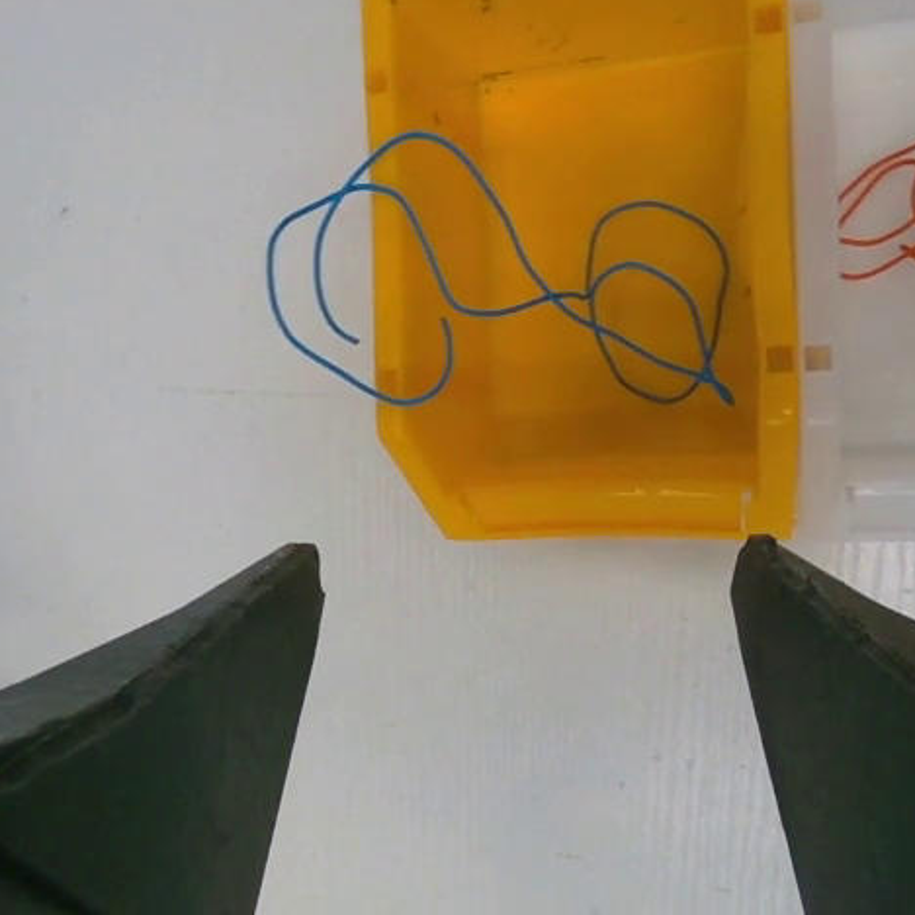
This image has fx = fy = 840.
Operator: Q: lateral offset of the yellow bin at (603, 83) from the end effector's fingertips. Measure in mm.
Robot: It comes to 30 mm to the right.
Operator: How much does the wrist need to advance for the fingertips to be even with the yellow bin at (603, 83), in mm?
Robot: 211 mm more.
